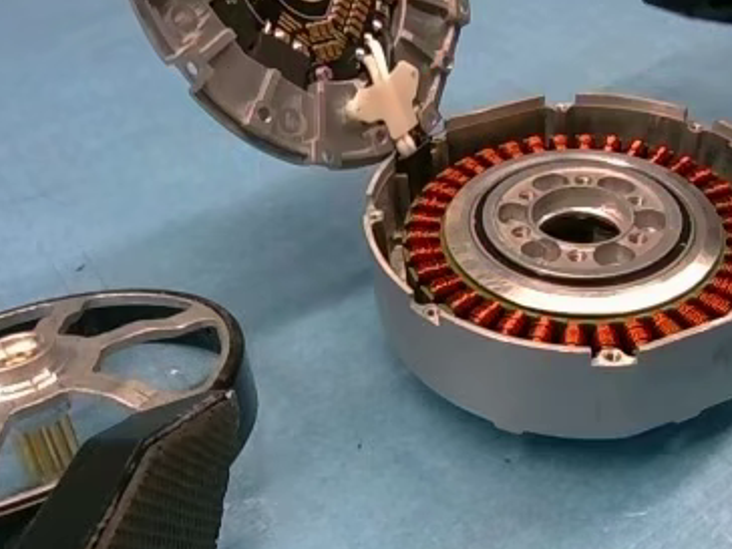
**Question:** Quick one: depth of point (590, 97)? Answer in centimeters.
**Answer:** 20.0 cm, roughly.

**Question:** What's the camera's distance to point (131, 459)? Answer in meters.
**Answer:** About 0.079 m from the camera.

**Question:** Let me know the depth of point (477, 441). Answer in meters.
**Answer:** Approximately 0.164 m.

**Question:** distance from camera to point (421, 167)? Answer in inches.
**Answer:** 7.6 in or so.

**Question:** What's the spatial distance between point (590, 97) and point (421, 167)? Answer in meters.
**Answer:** Close to 0.048 m.

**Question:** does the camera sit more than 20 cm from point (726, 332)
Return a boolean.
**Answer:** false

